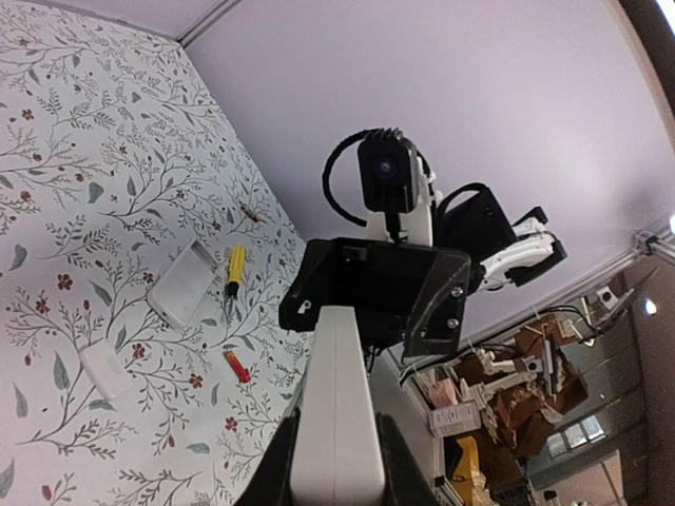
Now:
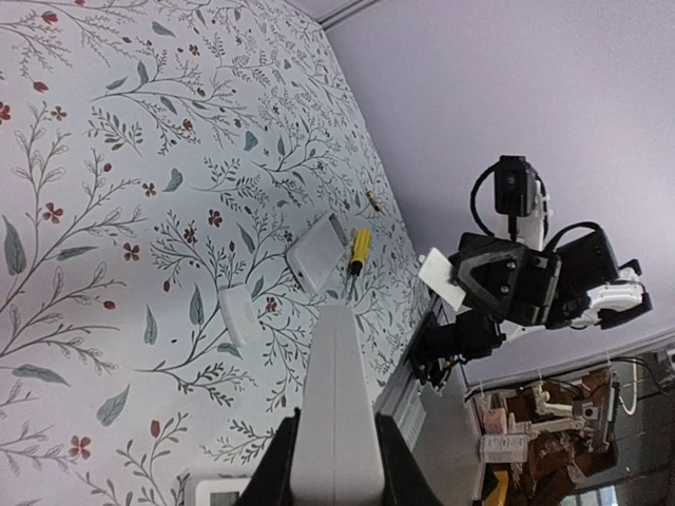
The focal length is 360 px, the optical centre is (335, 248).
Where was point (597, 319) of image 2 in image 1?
[507, 280]
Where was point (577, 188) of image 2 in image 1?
[464, 152]
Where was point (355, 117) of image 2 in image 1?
[223, 130]
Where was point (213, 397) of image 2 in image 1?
[95, 453]
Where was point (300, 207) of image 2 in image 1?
[158, 243]
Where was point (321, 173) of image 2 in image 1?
[181, 201]
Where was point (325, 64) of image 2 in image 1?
[183, 84]
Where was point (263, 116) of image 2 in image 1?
[108, 161]
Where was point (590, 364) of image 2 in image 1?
[519, 321]
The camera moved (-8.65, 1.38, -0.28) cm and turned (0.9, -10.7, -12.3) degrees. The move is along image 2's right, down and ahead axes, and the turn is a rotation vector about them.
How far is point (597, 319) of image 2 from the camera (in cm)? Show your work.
In image 1: (507, 280)
Lens distortion: too large to triangulate
Depth ≈ 50.0 cm
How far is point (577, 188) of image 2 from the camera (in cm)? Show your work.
In image 1: (464, 152)
Lens distortion: too large to triangulate
Depth ≈ 65.4 cm
